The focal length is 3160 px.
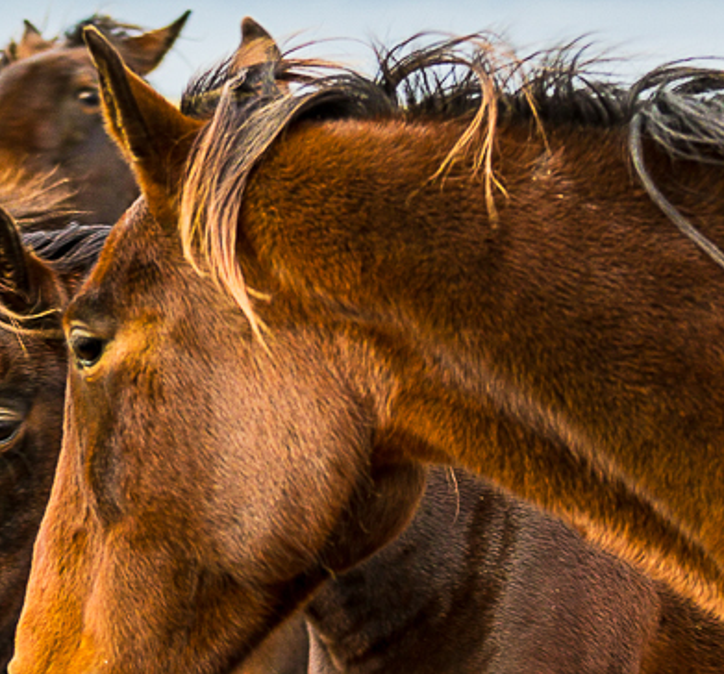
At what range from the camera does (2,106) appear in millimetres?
12877

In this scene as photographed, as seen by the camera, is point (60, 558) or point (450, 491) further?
point (450, 491)

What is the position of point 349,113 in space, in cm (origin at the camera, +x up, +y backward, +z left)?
(36, -506, 2)

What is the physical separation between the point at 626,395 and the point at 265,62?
1157mm

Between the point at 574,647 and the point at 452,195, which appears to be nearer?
the point at 452,195

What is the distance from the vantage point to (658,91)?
15.5 ft

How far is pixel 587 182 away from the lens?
4661mm

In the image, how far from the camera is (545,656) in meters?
7.20

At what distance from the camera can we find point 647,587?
7695 mm

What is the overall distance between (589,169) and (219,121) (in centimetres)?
66

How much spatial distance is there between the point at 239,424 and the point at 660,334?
0.70 metres

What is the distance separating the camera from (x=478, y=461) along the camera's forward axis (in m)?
4.97

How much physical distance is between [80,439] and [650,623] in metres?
2.77

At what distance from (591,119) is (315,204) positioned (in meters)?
0.44

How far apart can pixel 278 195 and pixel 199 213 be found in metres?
0.13

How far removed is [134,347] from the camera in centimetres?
506

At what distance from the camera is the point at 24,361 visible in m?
7.93

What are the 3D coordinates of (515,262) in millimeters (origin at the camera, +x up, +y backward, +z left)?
(110, -4631, -225)

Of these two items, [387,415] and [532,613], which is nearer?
[387,415]

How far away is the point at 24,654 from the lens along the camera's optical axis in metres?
5.32

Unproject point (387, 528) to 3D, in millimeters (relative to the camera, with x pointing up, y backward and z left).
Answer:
(-335, -5510, -45)
